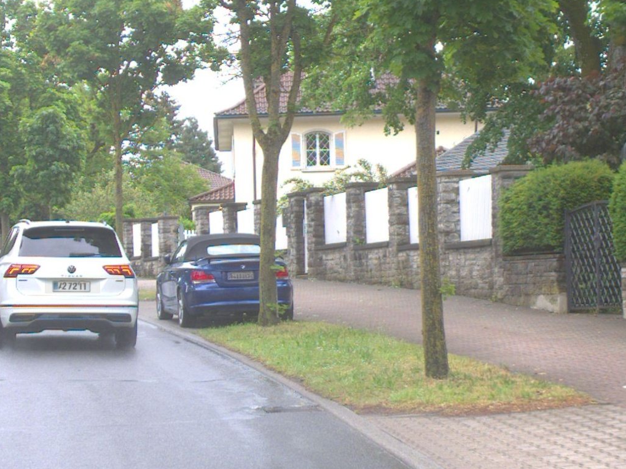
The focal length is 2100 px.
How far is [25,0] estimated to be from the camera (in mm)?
66568

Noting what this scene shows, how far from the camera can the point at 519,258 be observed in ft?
111

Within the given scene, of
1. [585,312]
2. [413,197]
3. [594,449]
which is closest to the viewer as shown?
[594,449]

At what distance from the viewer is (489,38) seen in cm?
1936

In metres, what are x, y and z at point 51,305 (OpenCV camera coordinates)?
(-3.21, 0.87, 25.76)

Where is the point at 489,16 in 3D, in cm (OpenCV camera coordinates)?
(160, -196, 1909)

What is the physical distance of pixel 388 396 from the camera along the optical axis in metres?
18.0

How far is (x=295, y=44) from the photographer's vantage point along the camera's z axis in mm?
29266

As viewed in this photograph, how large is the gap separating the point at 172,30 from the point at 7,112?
21.0 m

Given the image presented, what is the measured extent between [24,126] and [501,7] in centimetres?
4938

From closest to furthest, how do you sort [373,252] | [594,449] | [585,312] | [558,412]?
1. [594,449]
2. [558,412]
3. [585,312]
4. [373,252]

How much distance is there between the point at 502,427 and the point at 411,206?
25223 millimetres

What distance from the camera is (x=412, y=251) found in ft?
133

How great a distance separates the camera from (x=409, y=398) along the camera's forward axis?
1776 centimetres

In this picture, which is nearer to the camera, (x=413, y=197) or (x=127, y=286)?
(x=127, y=286)

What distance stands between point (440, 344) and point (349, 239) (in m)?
22.3

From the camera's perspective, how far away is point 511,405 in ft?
55.1

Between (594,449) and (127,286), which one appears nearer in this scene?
(594,449)

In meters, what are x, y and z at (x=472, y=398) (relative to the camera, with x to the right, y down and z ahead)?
(1.29, 1.31, 17.07)

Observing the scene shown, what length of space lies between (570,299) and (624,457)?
59.5ft

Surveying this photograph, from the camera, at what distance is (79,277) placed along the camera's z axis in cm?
2585

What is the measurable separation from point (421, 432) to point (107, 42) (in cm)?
2973

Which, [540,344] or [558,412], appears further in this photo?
[540,344]
